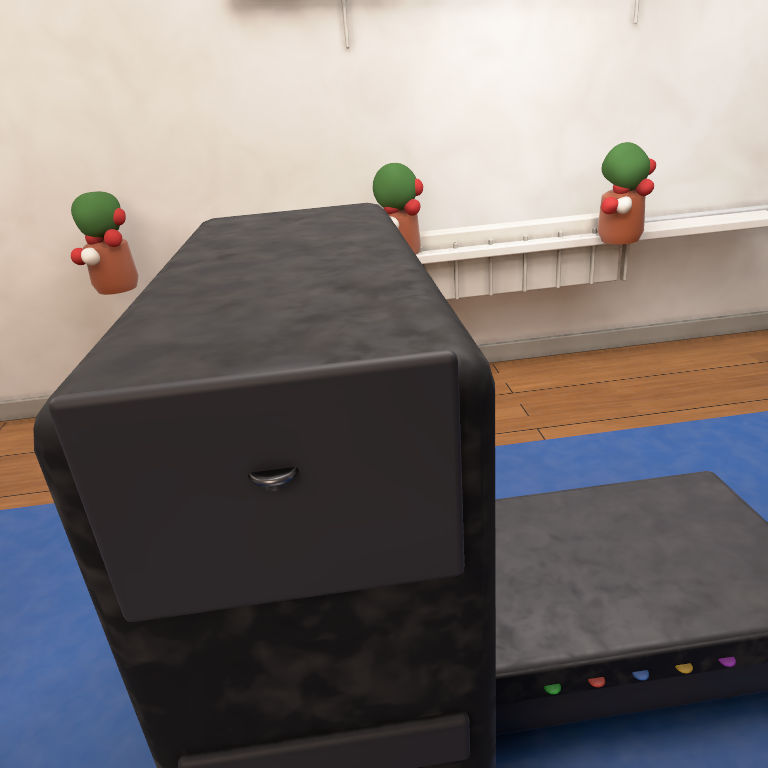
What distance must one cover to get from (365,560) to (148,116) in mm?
3068

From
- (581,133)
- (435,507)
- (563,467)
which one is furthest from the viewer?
(581,133)

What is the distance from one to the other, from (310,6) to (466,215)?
1.228 metres

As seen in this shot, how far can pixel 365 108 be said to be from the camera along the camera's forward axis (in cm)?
297.3

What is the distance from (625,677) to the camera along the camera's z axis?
2.425ft

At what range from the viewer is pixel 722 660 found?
2.431ft

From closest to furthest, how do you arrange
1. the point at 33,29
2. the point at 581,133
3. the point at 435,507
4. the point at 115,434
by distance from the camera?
the point at 115,434
the point at 435,507
the point at 33,29
the point at 581,133

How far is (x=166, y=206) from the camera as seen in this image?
306.4 cm

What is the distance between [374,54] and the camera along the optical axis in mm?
2879

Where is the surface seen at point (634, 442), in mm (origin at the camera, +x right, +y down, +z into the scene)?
(569, 133, 1378)

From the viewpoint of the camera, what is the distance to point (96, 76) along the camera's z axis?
9.162 ft

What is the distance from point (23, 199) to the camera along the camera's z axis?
9.770ft

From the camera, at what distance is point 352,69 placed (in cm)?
289.5

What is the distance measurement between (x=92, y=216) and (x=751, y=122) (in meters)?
3.347

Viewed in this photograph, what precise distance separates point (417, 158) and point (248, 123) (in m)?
0.851

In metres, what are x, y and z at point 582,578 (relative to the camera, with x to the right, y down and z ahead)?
(0.281, 0.275, 0.857)

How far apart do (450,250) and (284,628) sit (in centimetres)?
275.8

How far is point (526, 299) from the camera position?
11.449ft

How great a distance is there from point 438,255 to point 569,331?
1087 mm

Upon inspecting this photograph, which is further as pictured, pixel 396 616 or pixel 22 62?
pixel 22 62

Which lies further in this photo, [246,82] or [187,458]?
[246,82]

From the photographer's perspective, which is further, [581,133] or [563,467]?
[581,133]

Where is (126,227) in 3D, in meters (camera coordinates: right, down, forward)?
(-1.310, -0.796, 3.085)
